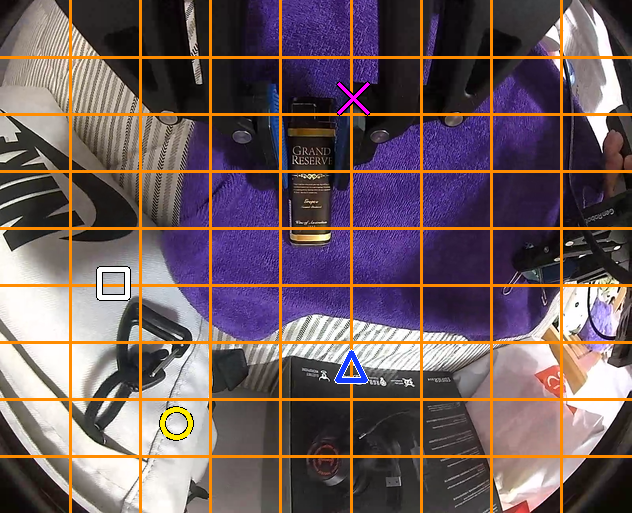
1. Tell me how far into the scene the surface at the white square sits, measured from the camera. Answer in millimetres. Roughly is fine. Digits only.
81
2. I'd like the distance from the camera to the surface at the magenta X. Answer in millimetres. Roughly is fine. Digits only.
62
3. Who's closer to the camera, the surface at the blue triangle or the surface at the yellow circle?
surface at the yellow circle
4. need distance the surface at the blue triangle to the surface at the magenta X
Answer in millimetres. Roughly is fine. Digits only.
226
